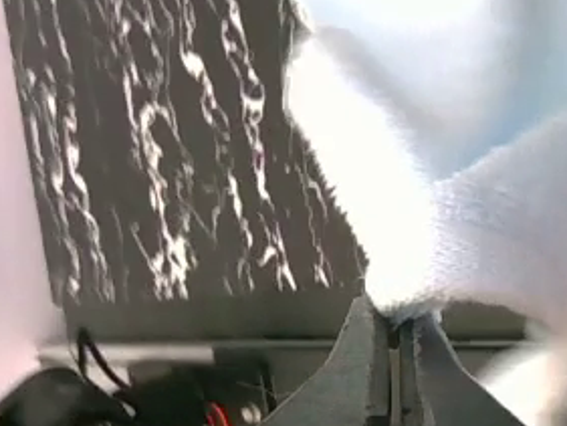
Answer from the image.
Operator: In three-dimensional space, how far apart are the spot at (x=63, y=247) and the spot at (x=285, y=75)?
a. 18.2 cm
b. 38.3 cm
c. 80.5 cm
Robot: b
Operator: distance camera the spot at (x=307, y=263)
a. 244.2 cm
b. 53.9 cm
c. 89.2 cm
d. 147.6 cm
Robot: b
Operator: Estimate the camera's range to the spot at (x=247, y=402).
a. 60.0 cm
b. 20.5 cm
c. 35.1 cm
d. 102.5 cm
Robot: a
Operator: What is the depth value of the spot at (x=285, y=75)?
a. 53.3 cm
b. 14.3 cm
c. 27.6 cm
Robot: a
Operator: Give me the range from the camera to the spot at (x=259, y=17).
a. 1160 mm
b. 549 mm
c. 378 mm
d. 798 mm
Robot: b
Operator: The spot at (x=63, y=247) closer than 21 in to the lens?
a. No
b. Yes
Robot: a
